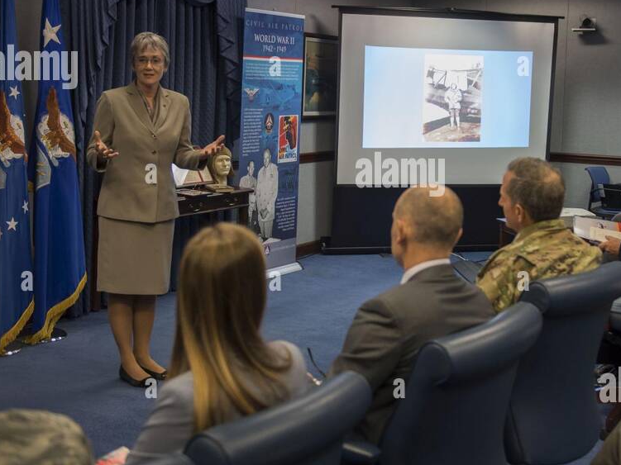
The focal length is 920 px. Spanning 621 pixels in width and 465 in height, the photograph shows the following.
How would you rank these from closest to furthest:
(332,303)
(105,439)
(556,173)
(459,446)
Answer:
(459,446), (556,173), (105,439), (332,303)

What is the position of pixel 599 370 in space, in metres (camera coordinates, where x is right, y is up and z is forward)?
(1.54, -0.74, 4.84)

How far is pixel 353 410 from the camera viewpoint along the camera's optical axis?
179 cm

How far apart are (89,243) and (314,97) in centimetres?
309

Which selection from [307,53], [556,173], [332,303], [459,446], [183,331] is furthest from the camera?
[307,53]

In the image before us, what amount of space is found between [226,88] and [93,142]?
2.84 metres

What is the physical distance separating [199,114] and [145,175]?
255cm

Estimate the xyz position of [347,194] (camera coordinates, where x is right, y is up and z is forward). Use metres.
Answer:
(0.35, 0.35, 8.63)

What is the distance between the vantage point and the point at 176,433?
6.02 feet

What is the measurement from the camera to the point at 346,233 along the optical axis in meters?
8.69

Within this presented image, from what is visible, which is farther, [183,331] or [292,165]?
[292,165]

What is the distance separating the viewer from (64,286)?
5744 mm

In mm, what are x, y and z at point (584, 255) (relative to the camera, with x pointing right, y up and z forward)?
(966, -83, 3197)

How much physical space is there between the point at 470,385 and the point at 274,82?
18.2ft

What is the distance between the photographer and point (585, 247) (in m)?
3.22

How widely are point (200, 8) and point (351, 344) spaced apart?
206 inches

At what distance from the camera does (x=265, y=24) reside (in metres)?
7.33

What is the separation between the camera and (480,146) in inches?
354

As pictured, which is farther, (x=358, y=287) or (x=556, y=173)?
(x=358, y=287)

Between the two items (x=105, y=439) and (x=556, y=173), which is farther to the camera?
(x=105, y=439)

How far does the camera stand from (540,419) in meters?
2.95

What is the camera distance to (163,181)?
4.76 m

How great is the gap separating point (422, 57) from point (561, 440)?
612 cm
